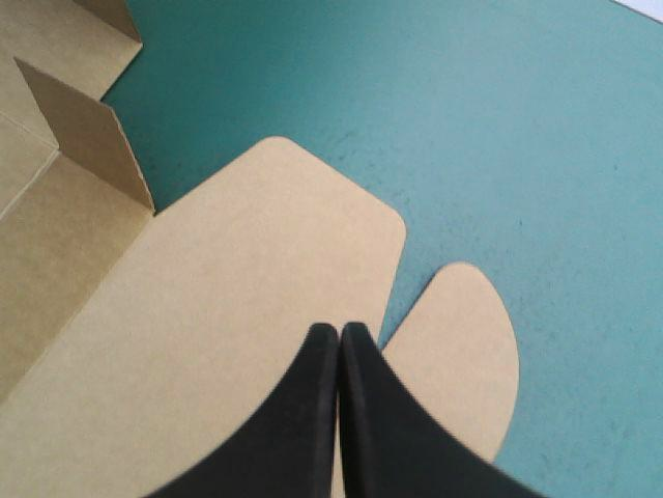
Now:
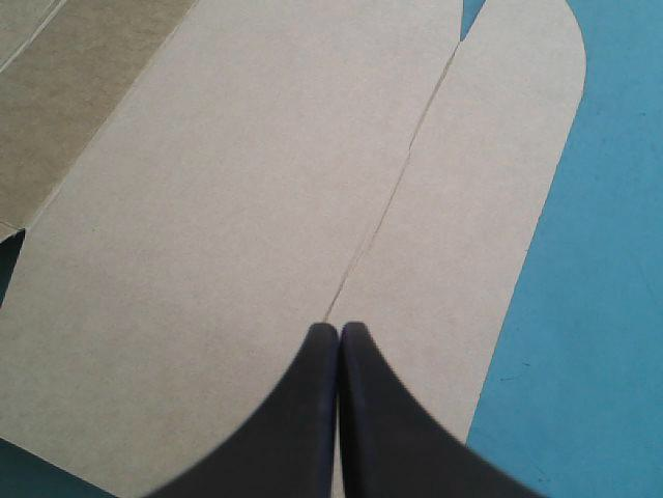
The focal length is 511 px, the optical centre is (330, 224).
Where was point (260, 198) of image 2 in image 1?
out of view
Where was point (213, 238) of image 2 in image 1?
out of view
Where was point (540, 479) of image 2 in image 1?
out of view
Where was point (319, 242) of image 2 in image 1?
out of view
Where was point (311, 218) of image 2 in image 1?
out of view
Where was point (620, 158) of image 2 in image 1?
out of view
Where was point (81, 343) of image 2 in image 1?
out of view
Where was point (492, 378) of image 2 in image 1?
out of view
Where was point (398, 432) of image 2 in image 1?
on the gripper
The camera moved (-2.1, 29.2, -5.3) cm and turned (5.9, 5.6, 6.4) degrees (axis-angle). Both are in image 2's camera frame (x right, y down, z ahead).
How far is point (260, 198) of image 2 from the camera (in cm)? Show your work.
Match in image 1: out of view, so can't triangulate
Depth by eye ≈ 33.2 cm
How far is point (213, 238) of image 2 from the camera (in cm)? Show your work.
Match in image 1: out of view, so can't triangulate
Depth by eye ≈ 31.9 cm
